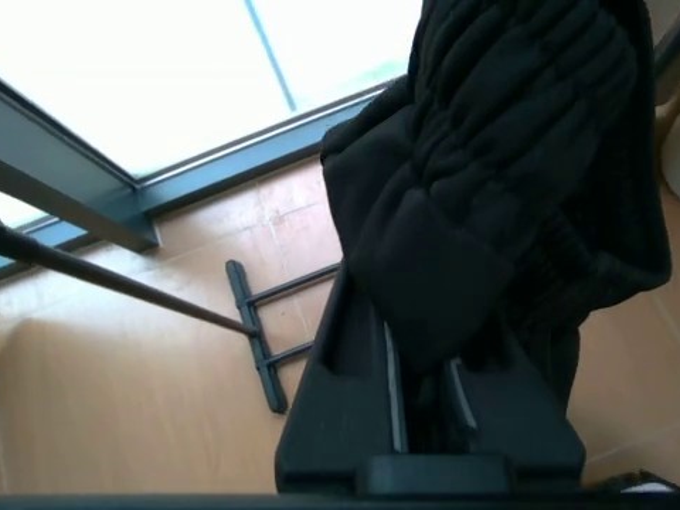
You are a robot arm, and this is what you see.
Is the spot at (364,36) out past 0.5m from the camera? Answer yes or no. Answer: Yes.
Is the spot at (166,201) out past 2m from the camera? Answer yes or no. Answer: No.
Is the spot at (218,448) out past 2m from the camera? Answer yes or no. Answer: No.
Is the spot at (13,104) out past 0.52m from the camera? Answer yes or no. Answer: Yes.
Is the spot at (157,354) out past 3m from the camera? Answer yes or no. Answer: No.
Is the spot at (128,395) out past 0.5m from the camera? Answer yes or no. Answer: Yes.
